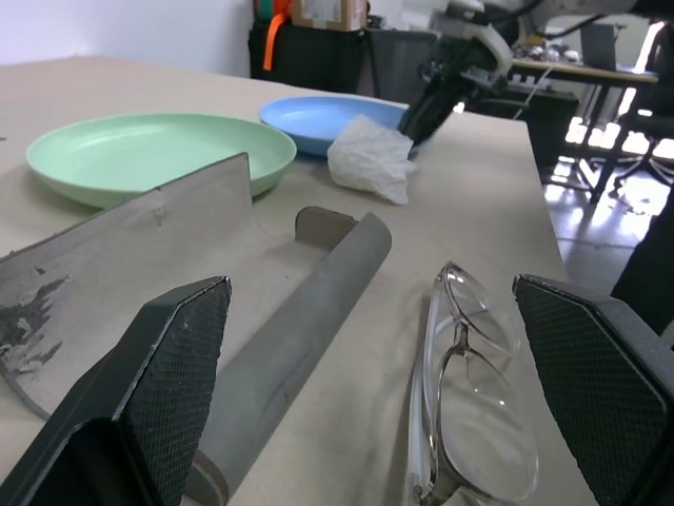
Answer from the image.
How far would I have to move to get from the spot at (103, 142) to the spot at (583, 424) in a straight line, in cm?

38.4 cm

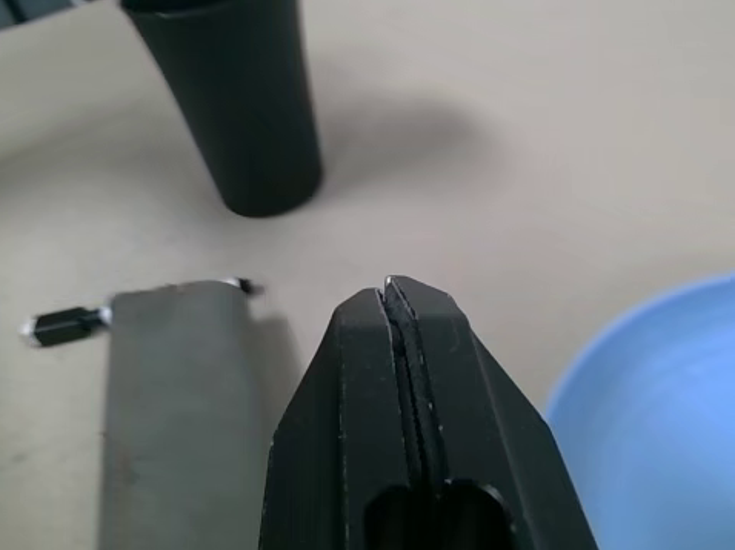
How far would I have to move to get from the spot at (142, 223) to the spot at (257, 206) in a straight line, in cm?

7.2 cm

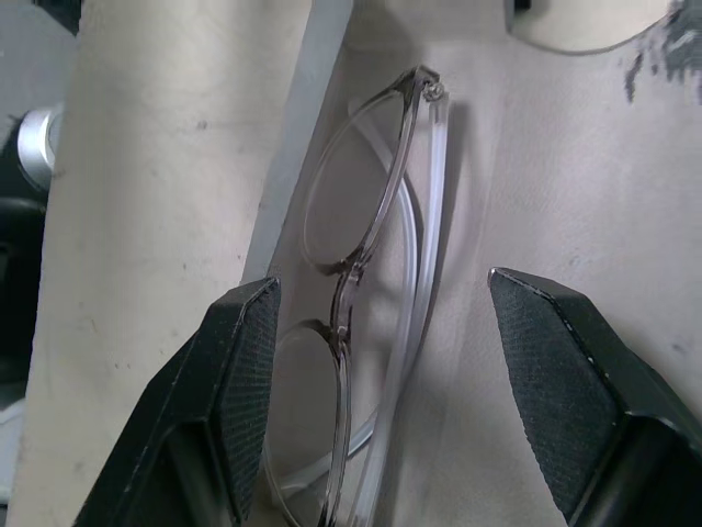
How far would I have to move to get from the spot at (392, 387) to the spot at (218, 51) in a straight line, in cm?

13.0 cm

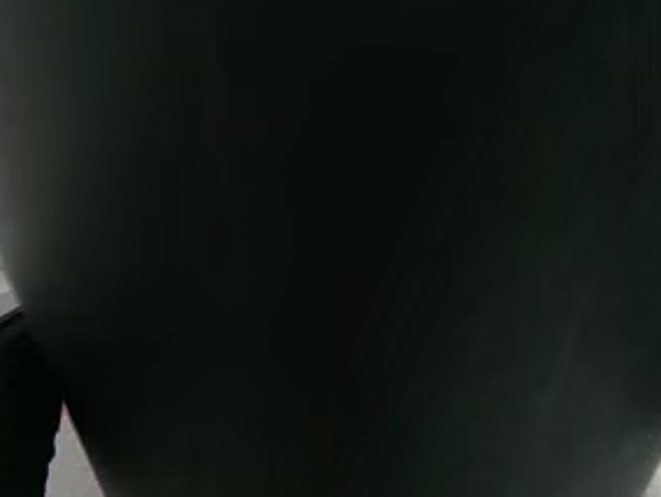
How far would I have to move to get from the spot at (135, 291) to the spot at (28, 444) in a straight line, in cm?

3.2 cm

